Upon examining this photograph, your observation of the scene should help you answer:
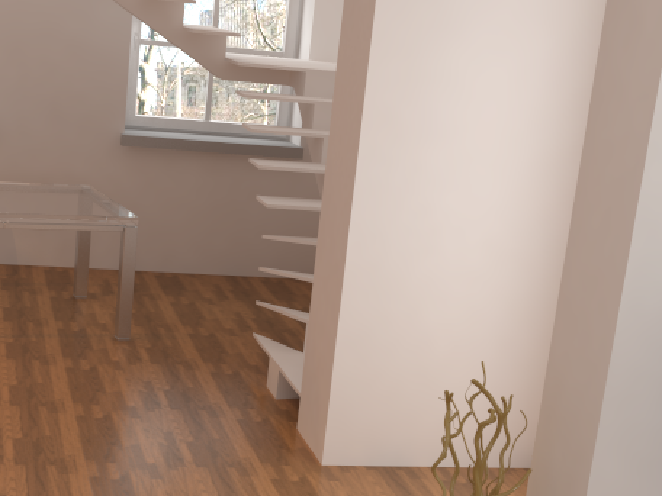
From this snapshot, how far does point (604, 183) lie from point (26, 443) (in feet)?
10.8

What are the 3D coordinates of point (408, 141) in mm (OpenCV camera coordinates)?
(336, -460, 5679)

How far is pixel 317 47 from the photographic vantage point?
952cm

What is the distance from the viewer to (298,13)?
9.80 meters

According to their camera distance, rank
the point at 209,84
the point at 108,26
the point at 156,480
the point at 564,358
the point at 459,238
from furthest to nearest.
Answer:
the point at 209,84 > the point at 108,26 > the point at 459,238 > the point at 156,480 > the point at 564,358

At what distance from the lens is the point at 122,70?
920 centimetres

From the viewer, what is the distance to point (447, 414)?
3.43m

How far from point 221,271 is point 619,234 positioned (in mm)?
6518

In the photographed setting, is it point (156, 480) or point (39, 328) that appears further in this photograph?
point (39, 328)

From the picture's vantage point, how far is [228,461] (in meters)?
5.80

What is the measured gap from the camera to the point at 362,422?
5.90 m

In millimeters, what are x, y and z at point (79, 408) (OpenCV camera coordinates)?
(-1250, 794, 6301)

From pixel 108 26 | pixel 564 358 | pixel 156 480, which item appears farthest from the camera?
pixel 108 26

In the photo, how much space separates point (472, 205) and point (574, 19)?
2.98 feet

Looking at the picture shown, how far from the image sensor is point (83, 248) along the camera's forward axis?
842cm

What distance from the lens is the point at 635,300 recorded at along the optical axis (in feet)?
10.9

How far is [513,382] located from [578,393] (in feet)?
8.43

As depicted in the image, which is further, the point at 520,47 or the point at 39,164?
the point at 39,164

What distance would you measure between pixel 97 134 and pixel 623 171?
6.38 meters

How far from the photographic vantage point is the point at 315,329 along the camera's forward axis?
241 inches

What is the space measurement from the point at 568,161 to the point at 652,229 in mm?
2623

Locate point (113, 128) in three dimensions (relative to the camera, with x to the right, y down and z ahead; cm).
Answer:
(-156, -85, 926)

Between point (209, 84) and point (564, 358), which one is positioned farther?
point (209, 84)
